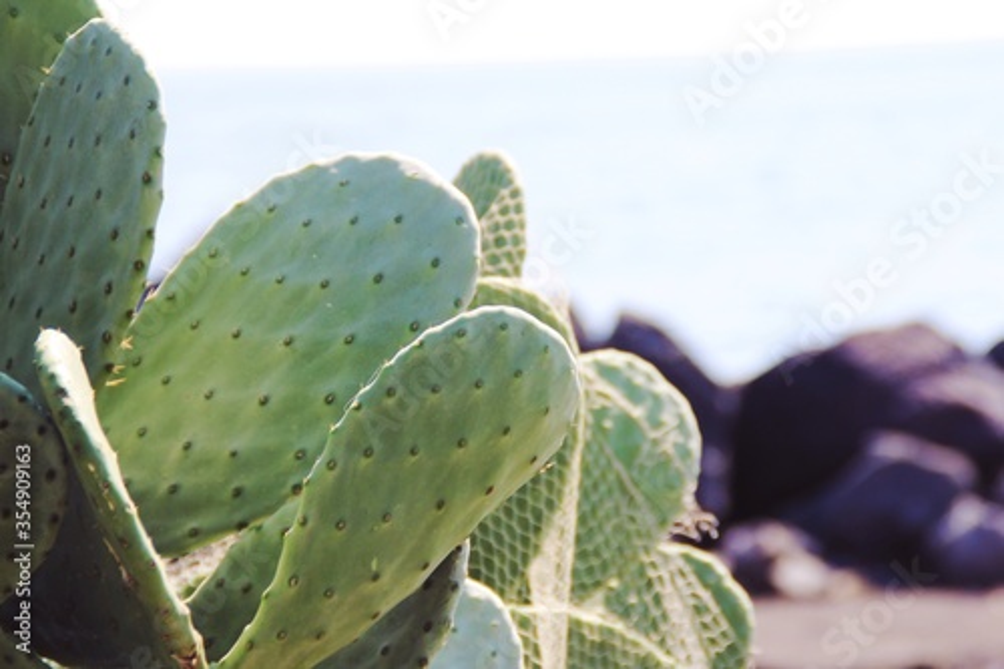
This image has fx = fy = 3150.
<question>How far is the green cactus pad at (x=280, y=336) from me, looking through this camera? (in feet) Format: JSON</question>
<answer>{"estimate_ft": 7.4}</answer>
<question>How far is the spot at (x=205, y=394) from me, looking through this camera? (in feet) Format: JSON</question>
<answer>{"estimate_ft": 7.4}</answer>
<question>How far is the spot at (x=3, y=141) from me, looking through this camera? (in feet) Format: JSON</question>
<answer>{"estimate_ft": 7.5}</answer>
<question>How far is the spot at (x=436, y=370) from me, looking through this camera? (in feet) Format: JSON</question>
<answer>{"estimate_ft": 6.5}</answer>
